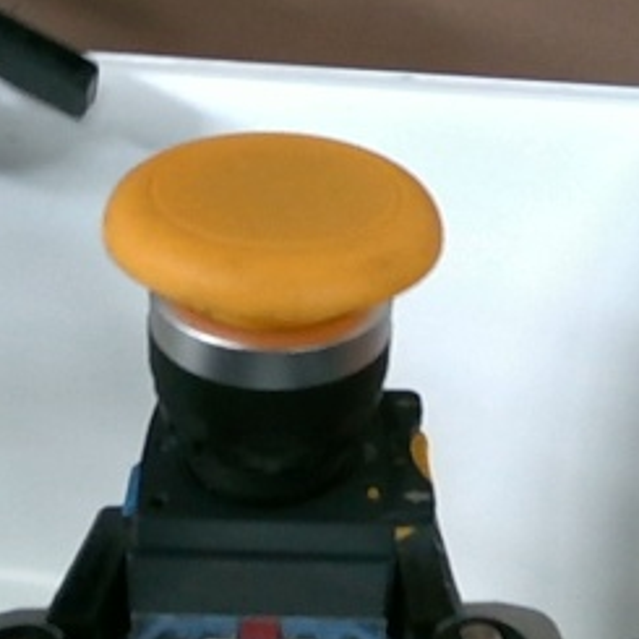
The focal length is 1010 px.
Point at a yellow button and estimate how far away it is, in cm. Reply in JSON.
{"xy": [264, 230], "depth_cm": 10.9}
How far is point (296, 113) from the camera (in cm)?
26.3
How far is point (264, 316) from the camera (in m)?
0.107
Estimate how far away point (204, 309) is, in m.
0.107
